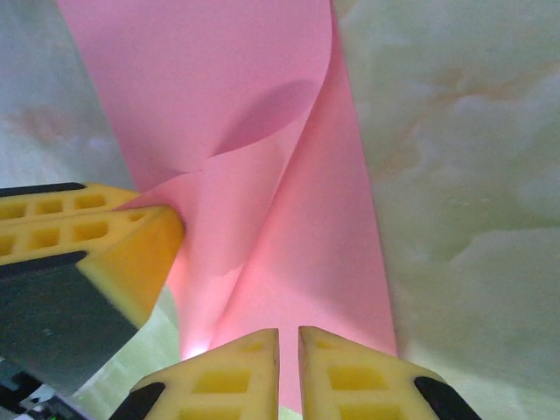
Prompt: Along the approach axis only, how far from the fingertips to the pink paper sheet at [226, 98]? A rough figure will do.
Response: 3 centimeters

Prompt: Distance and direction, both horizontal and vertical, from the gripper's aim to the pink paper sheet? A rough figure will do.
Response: 2 centimeters to the left; 6 centimeters up

